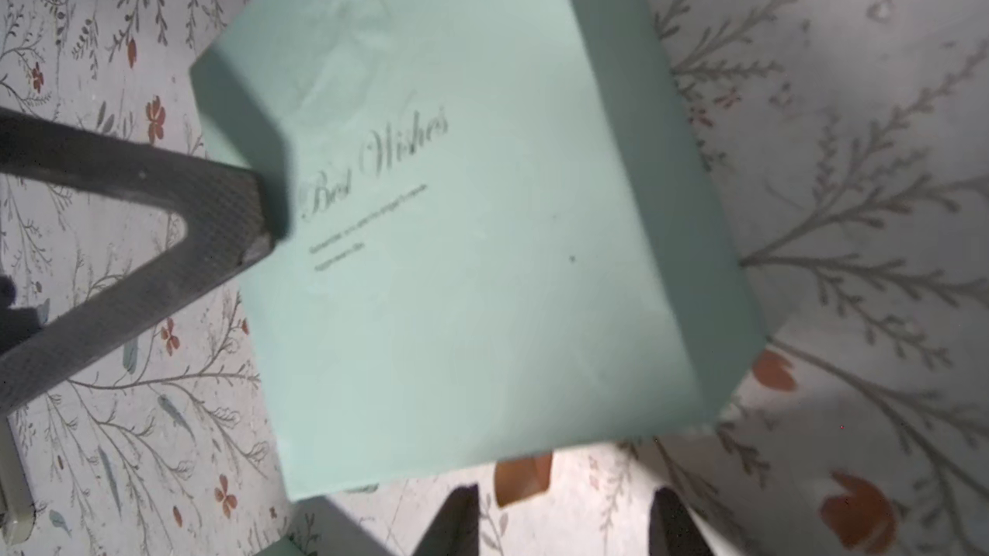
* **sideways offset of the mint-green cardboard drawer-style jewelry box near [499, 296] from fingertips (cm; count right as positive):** -1.1
